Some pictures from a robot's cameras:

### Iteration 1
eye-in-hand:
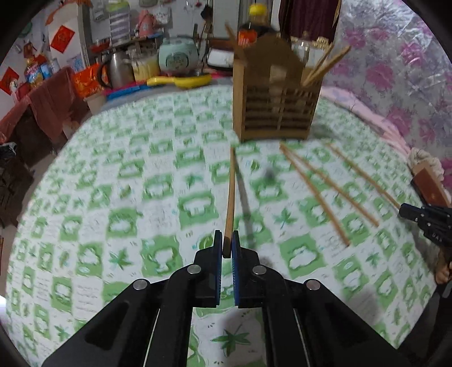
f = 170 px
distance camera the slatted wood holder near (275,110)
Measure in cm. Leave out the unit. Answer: 26.1
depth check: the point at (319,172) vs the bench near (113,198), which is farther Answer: point at (319,172)

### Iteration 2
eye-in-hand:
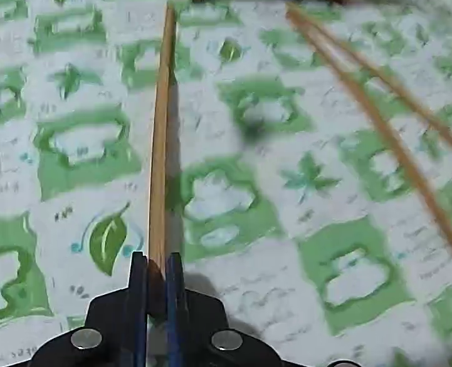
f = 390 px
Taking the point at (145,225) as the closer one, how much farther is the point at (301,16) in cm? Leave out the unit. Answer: 11.8
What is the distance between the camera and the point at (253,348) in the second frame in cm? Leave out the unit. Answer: 8.2
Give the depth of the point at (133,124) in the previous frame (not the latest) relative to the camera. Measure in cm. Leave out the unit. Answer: 35.1
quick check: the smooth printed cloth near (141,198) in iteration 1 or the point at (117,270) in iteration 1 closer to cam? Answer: point at (117,270) in iteration 1
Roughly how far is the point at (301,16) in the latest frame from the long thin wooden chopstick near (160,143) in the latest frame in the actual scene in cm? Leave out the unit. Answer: 16.7
